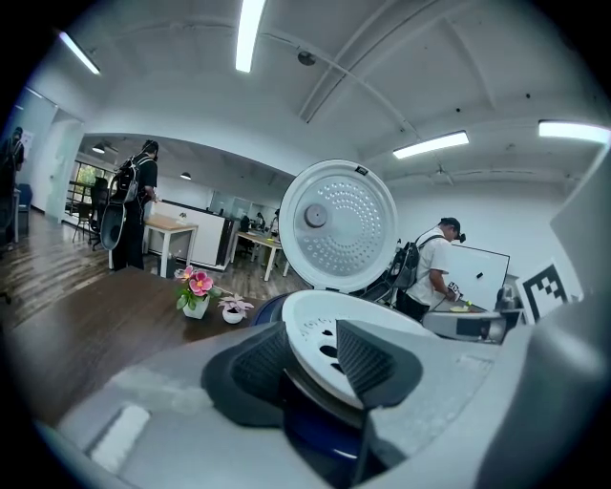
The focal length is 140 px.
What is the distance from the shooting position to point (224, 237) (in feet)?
7.686

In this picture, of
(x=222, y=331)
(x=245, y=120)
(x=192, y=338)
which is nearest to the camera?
(x=192, y=338)

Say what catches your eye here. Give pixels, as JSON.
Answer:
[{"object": "tray", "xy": [310, 313]}]

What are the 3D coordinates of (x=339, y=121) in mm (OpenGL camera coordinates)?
(568, 2503, -2245)

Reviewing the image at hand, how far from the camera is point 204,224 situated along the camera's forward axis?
2.096 meters

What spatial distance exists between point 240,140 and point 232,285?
99.02 inches

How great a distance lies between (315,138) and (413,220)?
2.762 m

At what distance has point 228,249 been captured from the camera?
100.87 inches

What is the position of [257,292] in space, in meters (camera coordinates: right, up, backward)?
(-0.810, -0.665, -2.077)

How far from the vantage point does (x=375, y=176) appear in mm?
272

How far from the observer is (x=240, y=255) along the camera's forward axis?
12.347 ft

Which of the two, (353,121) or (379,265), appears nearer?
(379,265)

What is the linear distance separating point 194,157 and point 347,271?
16.481ft

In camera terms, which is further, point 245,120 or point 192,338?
point 245,120

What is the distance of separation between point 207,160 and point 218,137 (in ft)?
6.091

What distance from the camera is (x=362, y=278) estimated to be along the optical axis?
292 millimetres

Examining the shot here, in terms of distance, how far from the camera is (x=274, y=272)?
3.299 m

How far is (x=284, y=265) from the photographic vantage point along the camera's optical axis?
3.626 meters
